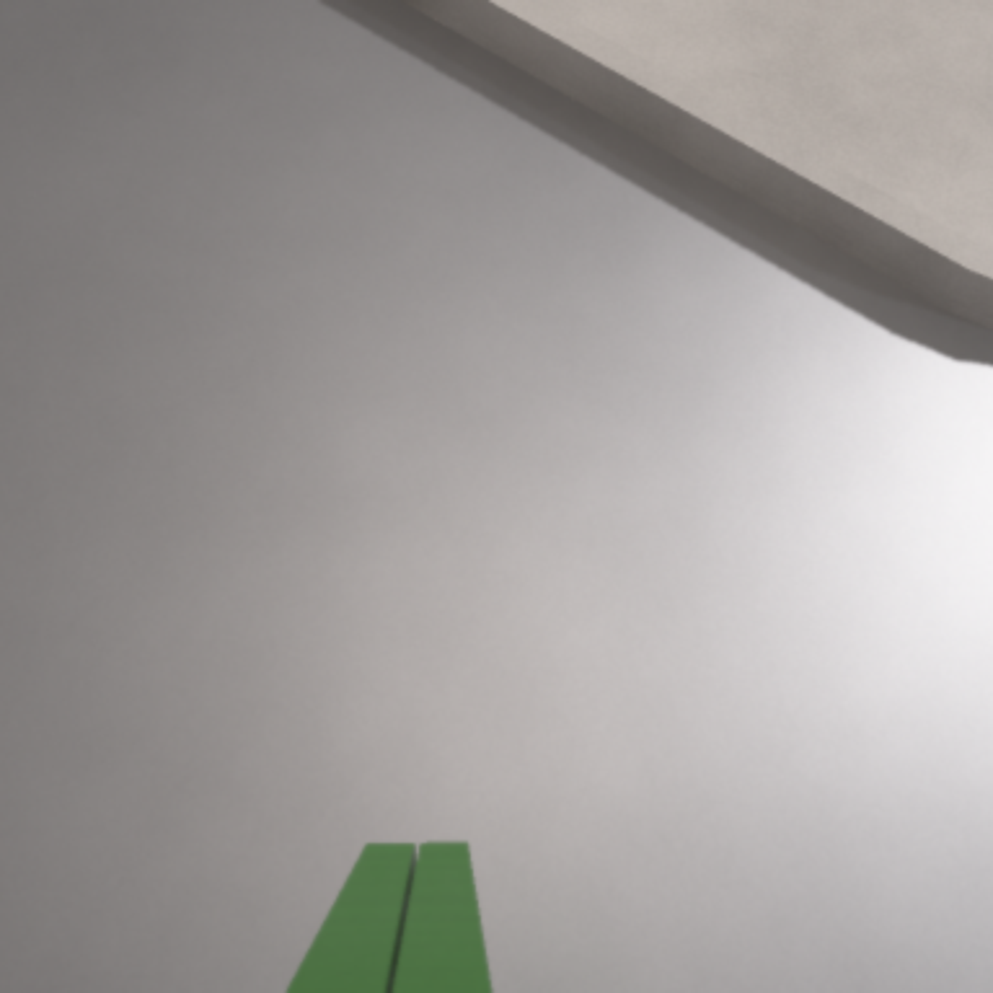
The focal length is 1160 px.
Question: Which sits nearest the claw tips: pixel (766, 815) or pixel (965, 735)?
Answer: Pixel (766, 815).

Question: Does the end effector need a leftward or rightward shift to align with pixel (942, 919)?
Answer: Right.

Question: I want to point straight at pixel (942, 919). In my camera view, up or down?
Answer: Down.

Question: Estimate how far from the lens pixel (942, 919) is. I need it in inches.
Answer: 7 inches.

